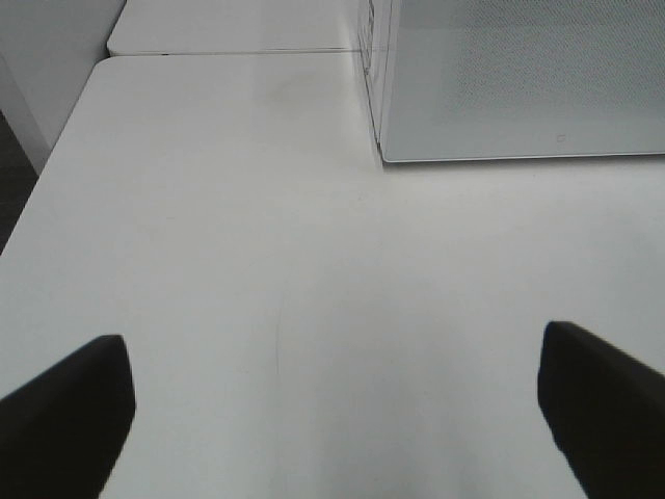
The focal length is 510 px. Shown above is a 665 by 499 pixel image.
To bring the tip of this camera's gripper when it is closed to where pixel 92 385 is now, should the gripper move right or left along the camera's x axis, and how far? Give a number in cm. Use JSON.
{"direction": "left", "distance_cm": 4.7}

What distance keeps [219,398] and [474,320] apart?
0.680ft

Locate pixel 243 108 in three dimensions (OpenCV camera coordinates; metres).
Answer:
(-0.104, -0.142, 0.616)

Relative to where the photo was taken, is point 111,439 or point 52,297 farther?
point 52,297

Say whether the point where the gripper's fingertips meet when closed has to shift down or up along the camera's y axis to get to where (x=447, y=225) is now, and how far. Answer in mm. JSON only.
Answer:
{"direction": "up", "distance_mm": 33}

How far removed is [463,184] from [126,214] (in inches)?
13.25

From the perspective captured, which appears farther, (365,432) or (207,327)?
(207,327)

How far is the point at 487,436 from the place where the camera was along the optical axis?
1.163 feet

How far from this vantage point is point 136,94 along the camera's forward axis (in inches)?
25.03

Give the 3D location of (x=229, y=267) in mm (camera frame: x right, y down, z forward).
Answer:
(-90, 36, 453)

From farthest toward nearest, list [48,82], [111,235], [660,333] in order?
[48,82] > [111,235] > [660,333]

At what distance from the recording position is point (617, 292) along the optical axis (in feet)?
1.433

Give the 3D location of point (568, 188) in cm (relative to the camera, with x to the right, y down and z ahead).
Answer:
(24.2, -3.9, 52.4)

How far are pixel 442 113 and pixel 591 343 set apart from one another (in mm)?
410

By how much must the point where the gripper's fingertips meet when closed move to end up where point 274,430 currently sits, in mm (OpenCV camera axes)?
(-38, 109, 235)

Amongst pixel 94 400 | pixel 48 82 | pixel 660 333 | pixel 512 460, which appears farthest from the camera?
pixel 48 82

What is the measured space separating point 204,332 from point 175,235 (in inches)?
4.41

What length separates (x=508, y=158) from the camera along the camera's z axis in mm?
553

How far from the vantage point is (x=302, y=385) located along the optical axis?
0.378 meters

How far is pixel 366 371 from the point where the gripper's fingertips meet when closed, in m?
0.277

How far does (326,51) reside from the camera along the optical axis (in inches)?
27.90

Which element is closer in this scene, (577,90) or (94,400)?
(94,400)

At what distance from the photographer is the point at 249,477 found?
334 mm

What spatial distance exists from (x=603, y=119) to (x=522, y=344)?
251 mm

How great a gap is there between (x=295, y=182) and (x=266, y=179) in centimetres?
3.1

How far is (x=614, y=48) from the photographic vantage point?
448 mm

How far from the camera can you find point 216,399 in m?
0.371
